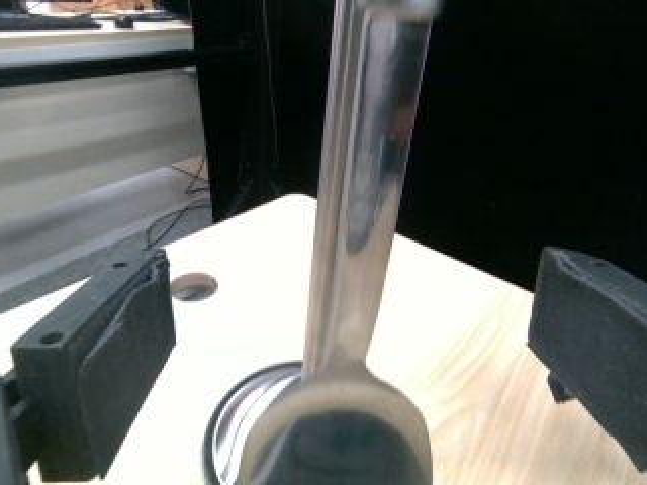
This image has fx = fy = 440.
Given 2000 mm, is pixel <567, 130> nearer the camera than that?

Yep

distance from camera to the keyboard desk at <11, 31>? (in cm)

124.5 cm

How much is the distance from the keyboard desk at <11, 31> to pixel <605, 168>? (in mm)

1663 mm

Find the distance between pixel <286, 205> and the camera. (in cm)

61.3 cm

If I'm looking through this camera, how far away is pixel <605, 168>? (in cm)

107.5 cm

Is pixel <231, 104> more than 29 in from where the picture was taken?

Yep

